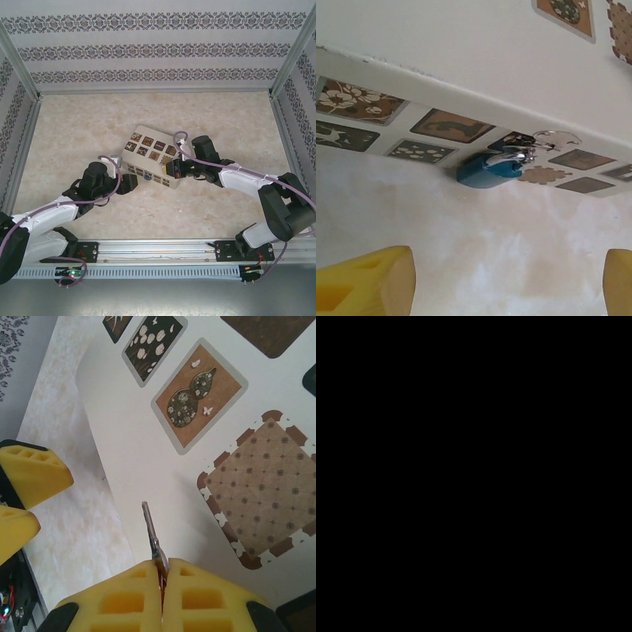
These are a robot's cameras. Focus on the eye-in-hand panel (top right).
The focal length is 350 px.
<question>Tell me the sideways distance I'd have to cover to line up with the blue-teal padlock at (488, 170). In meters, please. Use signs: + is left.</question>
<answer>0.010</answer>
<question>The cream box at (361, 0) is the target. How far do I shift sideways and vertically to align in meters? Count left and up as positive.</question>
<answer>(0.042, 0.064)</answer>
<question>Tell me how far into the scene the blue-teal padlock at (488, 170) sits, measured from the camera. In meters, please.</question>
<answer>0.165</answer>
